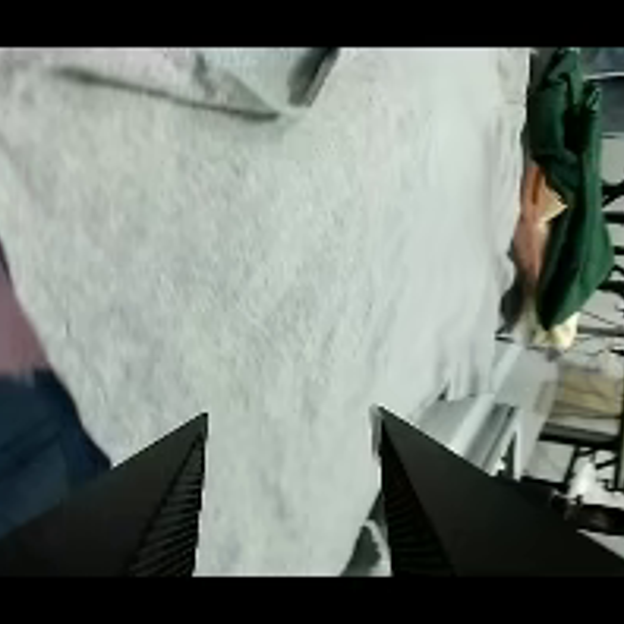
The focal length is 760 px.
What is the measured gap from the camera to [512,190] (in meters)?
0.852

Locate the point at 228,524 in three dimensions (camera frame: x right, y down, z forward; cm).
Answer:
(-4.5, 11.4, 40.2)

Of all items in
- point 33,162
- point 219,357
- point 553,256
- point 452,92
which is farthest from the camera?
point 553,256

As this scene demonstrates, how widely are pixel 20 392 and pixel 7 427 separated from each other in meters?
0.013

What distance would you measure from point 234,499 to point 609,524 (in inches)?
21.52

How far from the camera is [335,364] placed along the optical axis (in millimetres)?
501

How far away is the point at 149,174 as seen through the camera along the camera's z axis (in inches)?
12.57

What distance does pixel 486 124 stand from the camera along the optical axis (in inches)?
29.23

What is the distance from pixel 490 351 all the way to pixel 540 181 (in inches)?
8.39

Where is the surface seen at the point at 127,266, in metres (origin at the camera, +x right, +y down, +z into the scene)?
(-0.077, -0.019, 0.313)

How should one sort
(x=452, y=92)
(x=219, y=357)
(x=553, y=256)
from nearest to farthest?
(x=219, y=357)
(x=452, y=92)
(x=553, y=256)

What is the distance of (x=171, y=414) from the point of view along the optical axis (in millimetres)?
350

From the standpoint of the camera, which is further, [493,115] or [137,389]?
[493,115]

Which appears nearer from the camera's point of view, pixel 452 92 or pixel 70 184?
pixel 70 184

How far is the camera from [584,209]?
92.0cm

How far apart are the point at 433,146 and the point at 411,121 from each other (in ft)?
0.176

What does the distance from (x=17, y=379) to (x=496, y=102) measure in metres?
0.612

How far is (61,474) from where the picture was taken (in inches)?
11.61

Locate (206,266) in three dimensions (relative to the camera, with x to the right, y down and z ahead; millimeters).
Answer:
(-51, -22, 362)

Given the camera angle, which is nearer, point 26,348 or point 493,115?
point 26,348

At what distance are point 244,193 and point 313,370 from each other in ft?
0.445

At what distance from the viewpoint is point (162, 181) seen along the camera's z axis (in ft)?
1.074

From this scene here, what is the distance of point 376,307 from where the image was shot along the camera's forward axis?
55.8 cm
